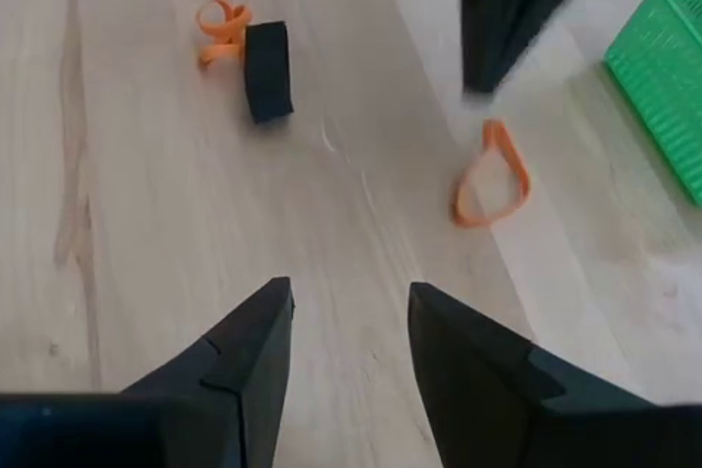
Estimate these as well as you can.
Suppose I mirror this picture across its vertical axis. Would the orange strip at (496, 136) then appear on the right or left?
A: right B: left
B: left
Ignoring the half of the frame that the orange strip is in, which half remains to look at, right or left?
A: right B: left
B: left
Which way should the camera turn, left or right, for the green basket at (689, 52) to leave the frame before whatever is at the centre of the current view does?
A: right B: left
B: left
